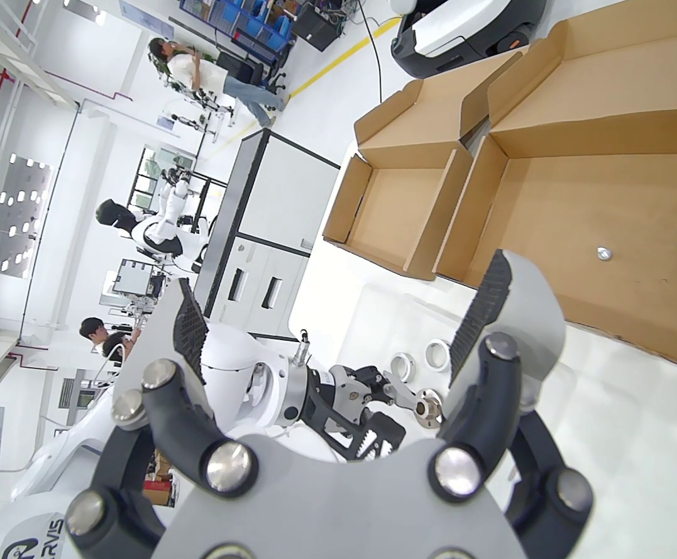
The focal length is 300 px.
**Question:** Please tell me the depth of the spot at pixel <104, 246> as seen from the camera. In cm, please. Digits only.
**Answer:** 533.7

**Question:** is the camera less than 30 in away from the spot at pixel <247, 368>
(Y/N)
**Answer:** Y.

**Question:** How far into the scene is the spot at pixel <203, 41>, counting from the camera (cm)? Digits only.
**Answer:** 405.2

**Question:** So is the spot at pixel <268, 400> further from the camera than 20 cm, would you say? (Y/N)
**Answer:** Y.

